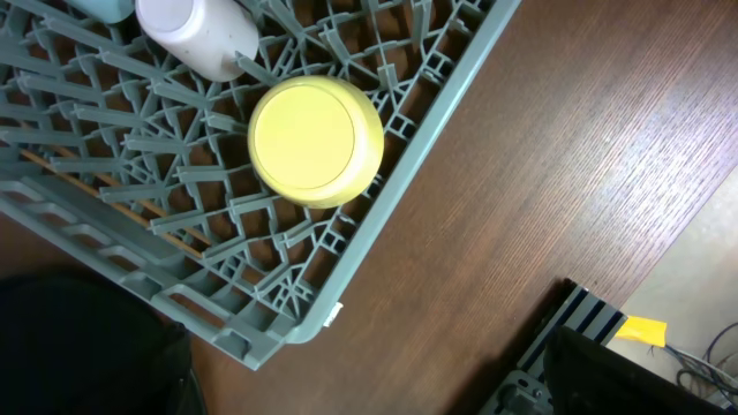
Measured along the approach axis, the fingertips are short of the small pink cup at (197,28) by 0.239 metres.
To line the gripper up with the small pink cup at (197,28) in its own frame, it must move 0.077 metres up.
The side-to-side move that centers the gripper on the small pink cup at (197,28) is 0.129 metres to the left.
